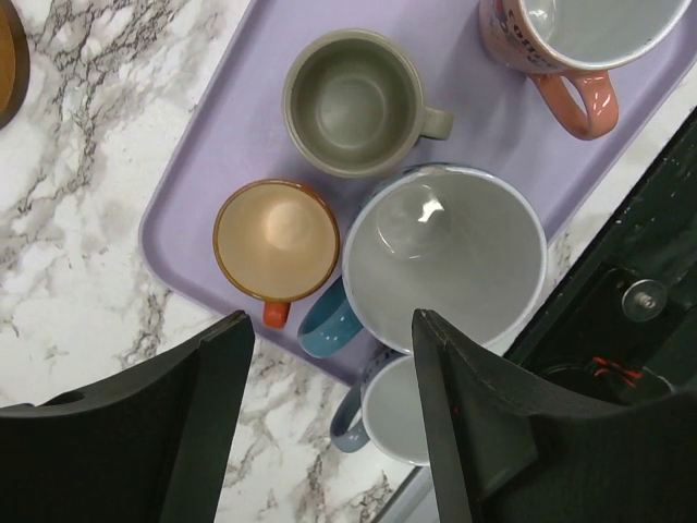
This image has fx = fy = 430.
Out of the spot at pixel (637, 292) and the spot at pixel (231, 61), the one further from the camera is the spot at pixel (637, 292).
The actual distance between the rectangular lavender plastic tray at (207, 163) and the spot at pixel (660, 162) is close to 0.281 m.
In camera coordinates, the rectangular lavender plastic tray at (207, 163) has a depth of 0.258 m.
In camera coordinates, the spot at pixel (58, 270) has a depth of 0.281 m.
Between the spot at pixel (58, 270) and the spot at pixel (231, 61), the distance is 0.179 m.
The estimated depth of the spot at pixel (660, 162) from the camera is 0.264 m.
